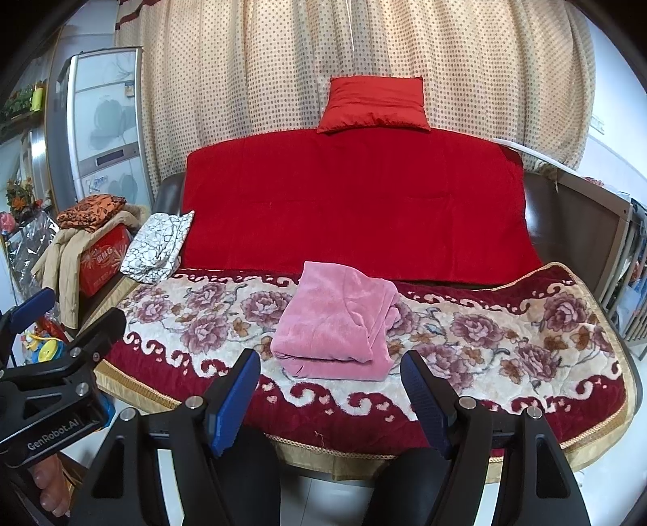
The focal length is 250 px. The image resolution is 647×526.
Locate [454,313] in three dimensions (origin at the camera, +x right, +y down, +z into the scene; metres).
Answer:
(0.314, 0.072, 0.554)

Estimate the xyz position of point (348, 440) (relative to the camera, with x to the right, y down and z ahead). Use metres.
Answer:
(0.033, 0.245, 0.336)

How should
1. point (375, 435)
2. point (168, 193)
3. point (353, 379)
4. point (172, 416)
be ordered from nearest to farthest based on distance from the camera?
point (172, 416)
point (375, 435)
point (353, 379)
point (168, 193)

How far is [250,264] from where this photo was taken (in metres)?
0.808

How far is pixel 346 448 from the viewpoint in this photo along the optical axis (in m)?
0.329

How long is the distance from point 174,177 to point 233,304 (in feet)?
3.241

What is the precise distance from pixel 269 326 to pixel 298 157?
1.951 ft

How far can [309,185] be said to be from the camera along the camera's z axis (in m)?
0.791

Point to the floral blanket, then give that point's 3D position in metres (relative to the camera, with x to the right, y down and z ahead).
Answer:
(505, 336), at (0.419, 0.123, 0.466)

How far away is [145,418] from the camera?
6.8 cm

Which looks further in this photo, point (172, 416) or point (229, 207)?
point (229, 207)

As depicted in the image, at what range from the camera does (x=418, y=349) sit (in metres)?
0.461

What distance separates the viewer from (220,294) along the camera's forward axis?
26.18 inches

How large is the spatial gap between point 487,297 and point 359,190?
51.5 cm

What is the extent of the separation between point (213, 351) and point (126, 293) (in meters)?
0.572

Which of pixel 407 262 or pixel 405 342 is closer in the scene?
pixel 405 342

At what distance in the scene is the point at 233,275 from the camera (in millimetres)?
761

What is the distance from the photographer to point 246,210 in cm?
83.5
